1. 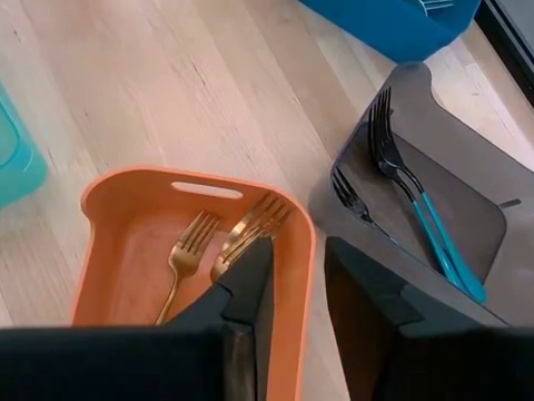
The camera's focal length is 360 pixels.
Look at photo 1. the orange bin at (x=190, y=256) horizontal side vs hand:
Left
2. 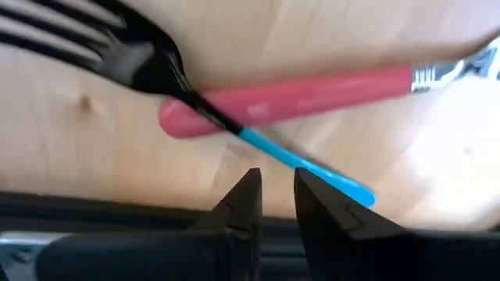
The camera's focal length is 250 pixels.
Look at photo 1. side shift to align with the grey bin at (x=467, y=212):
18.2 centimetres to the right
